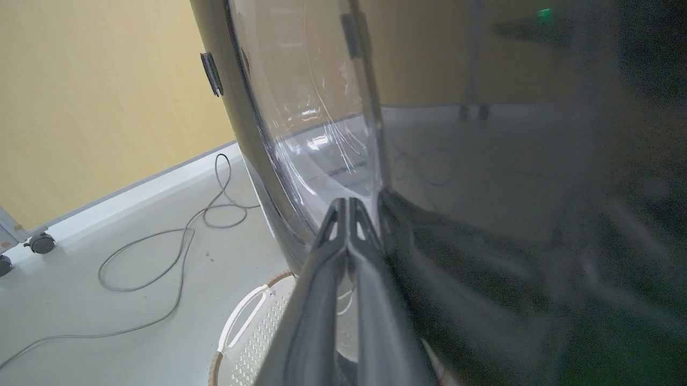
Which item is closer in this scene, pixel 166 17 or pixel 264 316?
pixel 264 316

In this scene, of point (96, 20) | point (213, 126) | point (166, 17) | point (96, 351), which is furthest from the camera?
point (213, 126)

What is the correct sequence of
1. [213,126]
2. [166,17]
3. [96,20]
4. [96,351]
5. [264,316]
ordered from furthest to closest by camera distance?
[213,126], [166,17], [96,20], [96,351], [264,316]

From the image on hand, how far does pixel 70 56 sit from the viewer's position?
2.194 feet

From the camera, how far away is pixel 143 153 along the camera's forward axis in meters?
0.894

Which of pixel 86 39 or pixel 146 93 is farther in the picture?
pixel 146 93

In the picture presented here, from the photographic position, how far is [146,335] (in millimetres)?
564

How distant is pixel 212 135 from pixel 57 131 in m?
0.450

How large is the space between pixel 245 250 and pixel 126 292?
306 millimetres

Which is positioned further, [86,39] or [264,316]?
[86,39]

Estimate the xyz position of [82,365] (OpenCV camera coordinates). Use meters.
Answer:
(-0.542, 0.362, 0.512)

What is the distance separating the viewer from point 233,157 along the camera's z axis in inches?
45.41

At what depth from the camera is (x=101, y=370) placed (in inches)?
19.85

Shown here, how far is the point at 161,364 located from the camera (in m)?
0.512

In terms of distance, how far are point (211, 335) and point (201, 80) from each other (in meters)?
0.844

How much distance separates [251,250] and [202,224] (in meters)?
0.229

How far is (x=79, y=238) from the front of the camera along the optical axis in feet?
2.694

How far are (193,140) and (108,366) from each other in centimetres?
74.5

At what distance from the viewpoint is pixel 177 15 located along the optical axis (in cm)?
80.9

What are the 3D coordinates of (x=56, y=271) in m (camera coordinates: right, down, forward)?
(-0.827, 0.229, 0.717)

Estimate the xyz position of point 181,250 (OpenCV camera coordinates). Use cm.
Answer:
(-46.7, 16.9, 75.4)

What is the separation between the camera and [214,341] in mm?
545

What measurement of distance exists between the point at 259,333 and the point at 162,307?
341 millimetres
